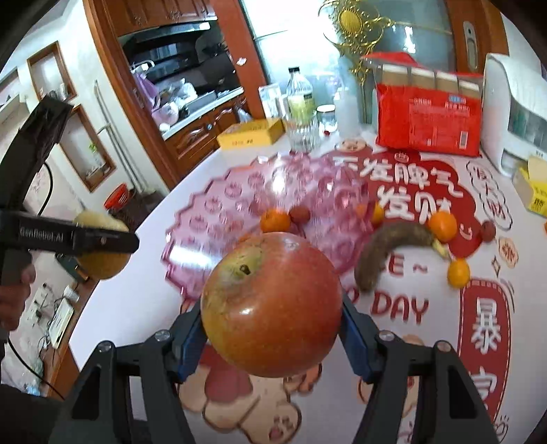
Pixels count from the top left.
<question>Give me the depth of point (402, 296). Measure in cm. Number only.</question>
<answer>20.3</answer>
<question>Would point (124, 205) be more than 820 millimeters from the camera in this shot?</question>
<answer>yes</answer>
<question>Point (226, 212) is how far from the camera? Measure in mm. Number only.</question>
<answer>350</answer>
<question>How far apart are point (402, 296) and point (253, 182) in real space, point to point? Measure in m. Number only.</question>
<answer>0.289</answer>
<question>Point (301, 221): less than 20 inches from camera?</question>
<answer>yes</answer>
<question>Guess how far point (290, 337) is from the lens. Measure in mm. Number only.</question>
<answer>72</answer>
